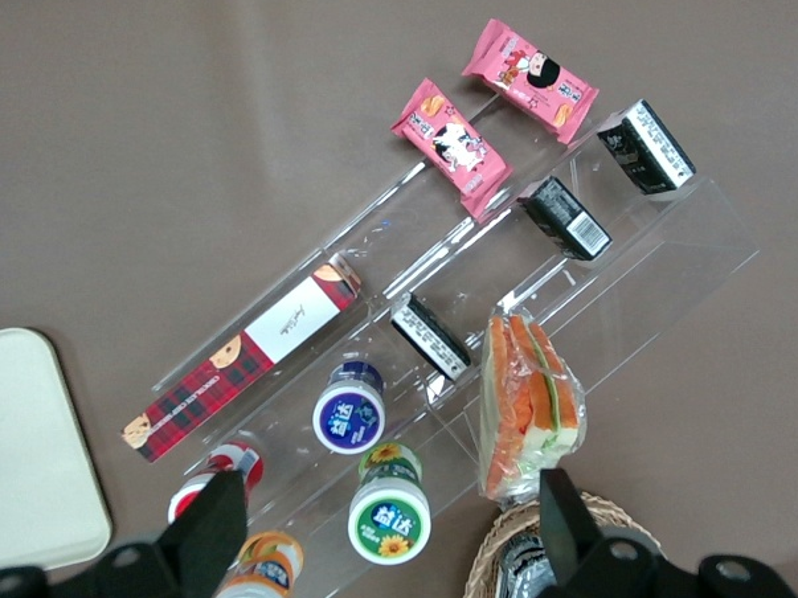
Operator: How far ahead of your fingertips is the green-lidded jar, counting only the way the gripper faces?
Robot: 0.167 m.
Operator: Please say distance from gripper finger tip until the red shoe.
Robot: Can't see any red shoe.
Operator: Give a pixel on a sandwich, and its distance along the optical axis in m.
Robot: (530, 400), 0.321 m
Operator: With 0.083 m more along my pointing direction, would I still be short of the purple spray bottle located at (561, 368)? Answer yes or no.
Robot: Purple spray bottle not found.
